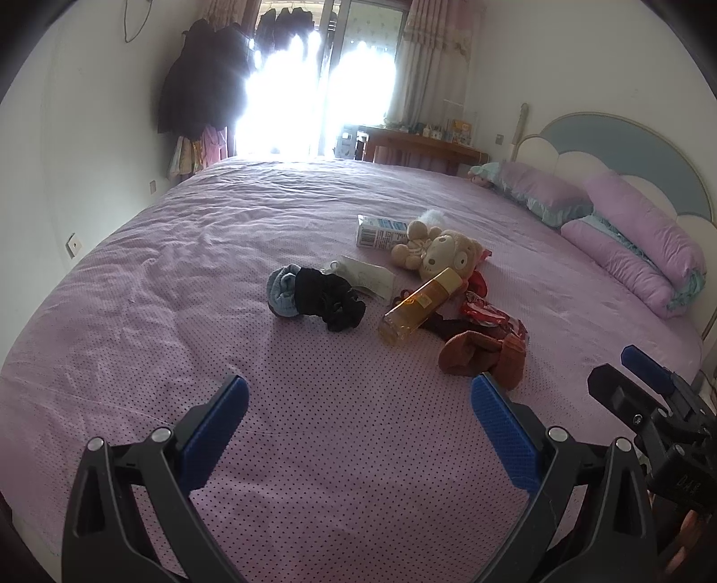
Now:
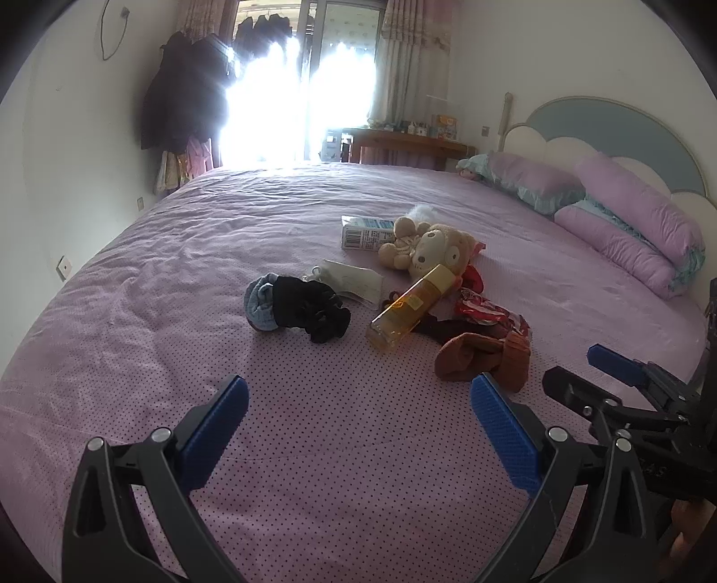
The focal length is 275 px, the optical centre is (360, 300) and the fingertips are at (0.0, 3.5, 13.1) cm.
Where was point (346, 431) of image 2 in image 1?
[357, 411]
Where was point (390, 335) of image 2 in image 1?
[400, 329]
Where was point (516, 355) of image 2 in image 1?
[513, 355]
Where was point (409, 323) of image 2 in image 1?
[418, 320]
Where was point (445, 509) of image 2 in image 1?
[442, 486]
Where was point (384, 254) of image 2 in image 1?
[396, 254]
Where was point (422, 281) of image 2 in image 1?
[432, 282]
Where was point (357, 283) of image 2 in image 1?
[371, 279]
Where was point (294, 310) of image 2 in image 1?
[314, 300]
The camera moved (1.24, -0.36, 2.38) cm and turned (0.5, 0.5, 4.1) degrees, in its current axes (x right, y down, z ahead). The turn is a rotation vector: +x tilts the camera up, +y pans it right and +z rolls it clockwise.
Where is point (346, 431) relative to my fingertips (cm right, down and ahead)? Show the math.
Match in image 1: (357, 411)
Lens distortion: too large to triangulate
Depth by eye: about 18.1 cm
Right of the camera: about -1.0 cm
Down from the camera: about 9.3 cm
Offset = (right, down, depth) - fingertips = (-1.0, 9.3, 18.1) - (0.0, 3.5, 13.1) = (-1.0, 5.8, 5.0) cm
Between the fingers? no
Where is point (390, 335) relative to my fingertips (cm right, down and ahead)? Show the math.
Match in image 1: (400, 329)
Lens distortion: small
Corrected for the turn = (400, 329) rotated by (-0.5, -0.5, -4.1) degrees = (400, 329)
Shift in x = 400 - 390 = 10 px
Pixels from centre = 400 - 360 = 40 px
Depth = (focal length * move right - pixels from centre * move ahead) / shift = (275 * 1.24 - 40 * 2.38) / 10 = (341 - 95.2) / 10 = 245.8 / 10 = 24.6 cm
Right of the camera = (x - centre x) * depth / focal length = (390 - 360) * 24.6 / 275 = 2.7 cm
Down from the camera = (y - centre y) * depth / focal length = (335 - 300) * 24.6 / 275 = 3.1 cm
Offset = (right, down, depth) - fingertips = (2.7, 3.1, 24.6) - (0.0, 3.5, 13.1) = (2.7, -0.4, 11.5) cm
Between the fingers? no
